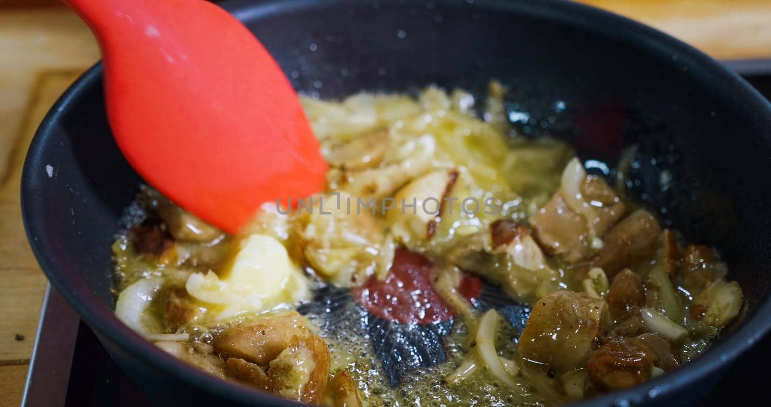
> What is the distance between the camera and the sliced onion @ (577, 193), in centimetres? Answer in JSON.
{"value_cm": 31.7}
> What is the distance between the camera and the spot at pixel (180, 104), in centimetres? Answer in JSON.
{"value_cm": 28.4}
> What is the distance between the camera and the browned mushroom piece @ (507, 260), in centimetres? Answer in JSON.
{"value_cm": 30.1}
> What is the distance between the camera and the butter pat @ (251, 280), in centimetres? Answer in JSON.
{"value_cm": 28.6}
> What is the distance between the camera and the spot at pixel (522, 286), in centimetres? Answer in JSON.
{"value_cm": 30.0}
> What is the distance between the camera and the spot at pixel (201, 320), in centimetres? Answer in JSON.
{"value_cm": 28.0}
